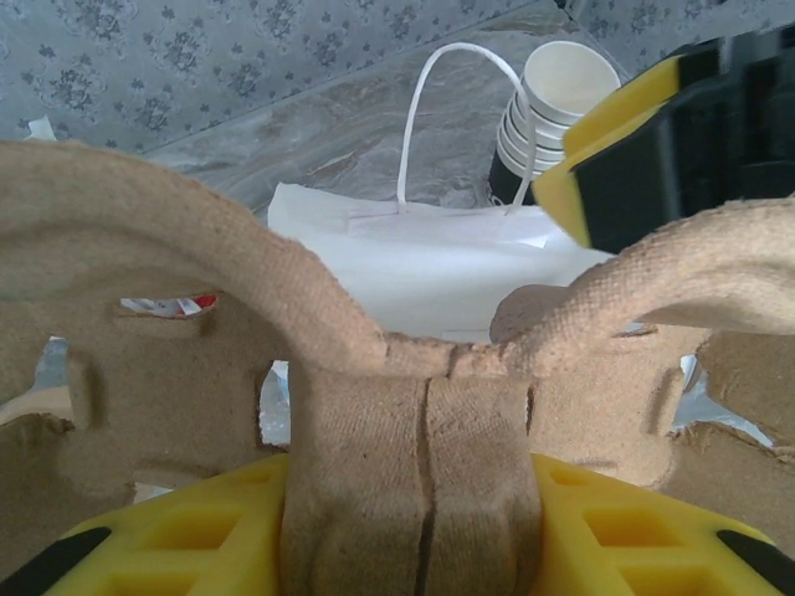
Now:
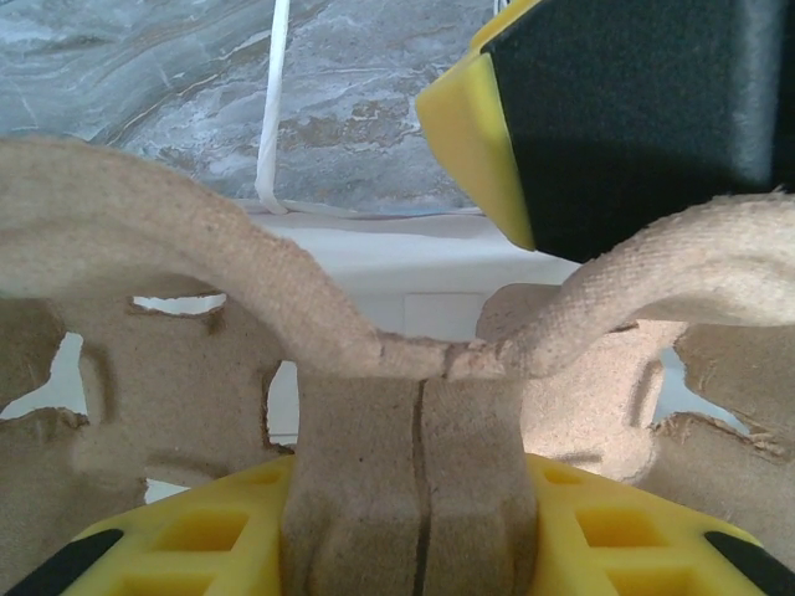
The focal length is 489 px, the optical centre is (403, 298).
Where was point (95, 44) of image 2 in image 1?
[225, 166]
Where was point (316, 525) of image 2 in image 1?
on the gripper
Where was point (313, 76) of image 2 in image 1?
[372, 184]
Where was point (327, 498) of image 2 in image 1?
moved
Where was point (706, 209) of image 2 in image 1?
moved
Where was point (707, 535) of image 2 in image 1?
on the gripper
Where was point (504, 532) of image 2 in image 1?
on the gripper
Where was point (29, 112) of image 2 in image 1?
hidden
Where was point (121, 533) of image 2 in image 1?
on the gripper
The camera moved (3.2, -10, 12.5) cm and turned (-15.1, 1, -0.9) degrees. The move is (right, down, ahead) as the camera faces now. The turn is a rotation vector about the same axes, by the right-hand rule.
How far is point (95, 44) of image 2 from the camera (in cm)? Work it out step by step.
In image 1: (225, 166)
Lens distortion: small
With the camera's turn undone = (225, 166) rotated by (15.1, -1, 0.9) degrees = (197, 8)
Parallax in x = 197 - 95 = 102 px
Pixels from centre = 197 - 403 = -206 px
Depth = (focal length * move right - pixels from centre * move ahead) / parallax = (489 * 3.2 - (-206) * 12.5) / 102 = (1564.8 - (-2575)) / 102 = 4139.8 / 102 = 40.6 cm
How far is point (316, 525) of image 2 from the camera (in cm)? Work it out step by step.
In image 1: it moves with the camera, so can't triangulate
Depth by eye: about 6.1 cm
